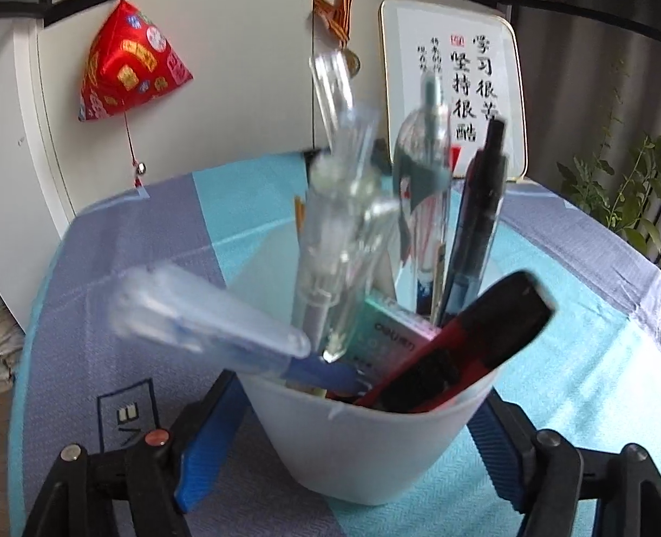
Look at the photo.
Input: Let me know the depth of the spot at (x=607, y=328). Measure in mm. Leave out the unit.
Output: 175
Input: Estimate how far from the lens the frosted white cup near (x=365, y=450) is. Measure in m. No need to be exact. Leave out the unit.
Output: 0.06
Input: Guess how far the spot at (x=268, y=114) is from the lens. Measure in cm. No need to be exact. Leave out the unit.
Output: 57
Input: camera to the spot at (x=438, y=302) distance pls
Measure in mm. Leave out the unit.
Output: 84
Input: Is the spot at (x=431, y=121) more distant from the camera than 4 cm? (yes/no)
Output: yes
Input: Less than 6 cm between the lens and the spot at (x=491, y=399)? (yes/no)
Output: no
